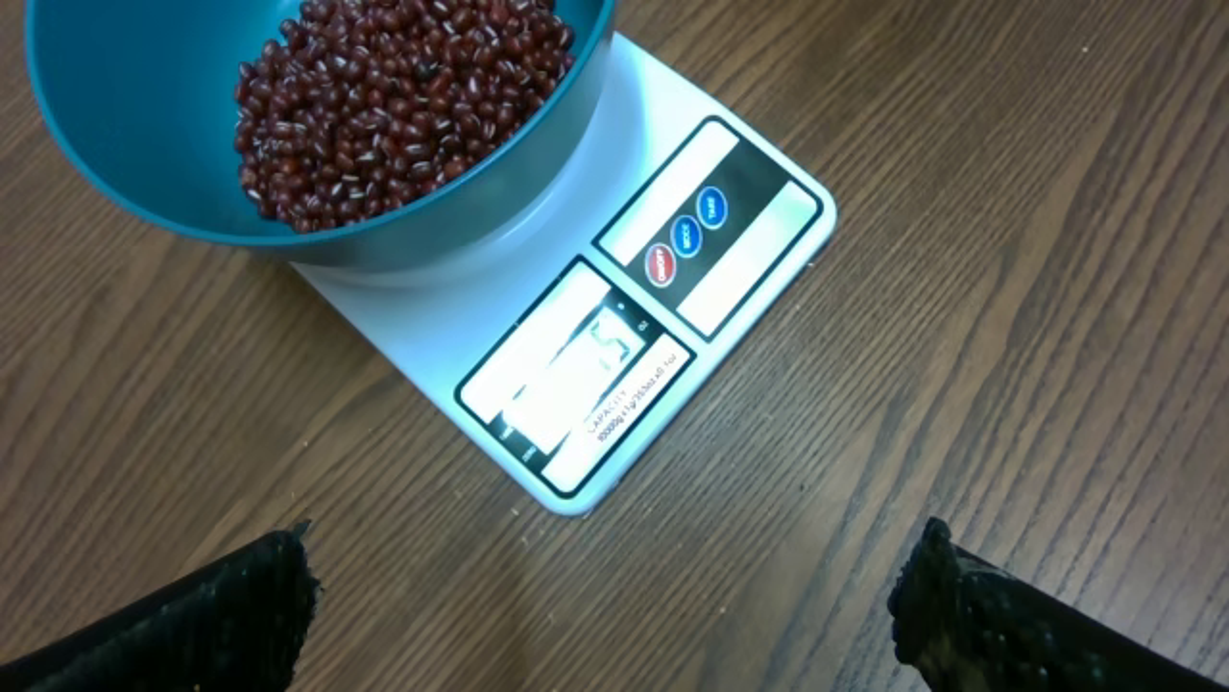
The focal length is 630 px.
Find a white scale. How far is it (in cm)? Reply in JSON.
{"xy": [561, 333], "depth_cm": 22.1}
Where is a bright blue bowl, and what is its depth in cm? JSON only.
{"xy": [135, 58], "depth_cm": 19.5}
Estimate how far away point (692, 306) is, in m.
0.222
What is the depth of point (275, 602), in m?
0.087
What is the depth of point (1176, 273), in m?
0.224
